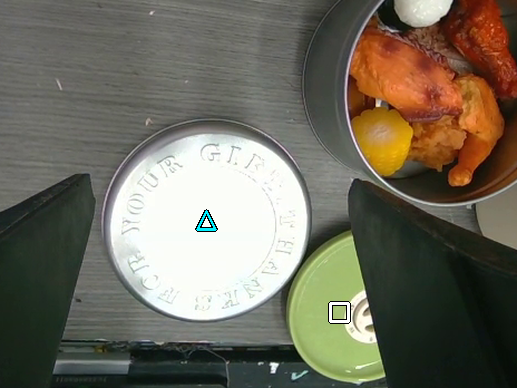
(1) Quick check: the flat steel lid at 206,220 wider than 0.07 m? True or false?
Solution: true
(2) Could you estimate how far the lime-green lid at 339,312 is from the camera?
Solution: 0.302 m
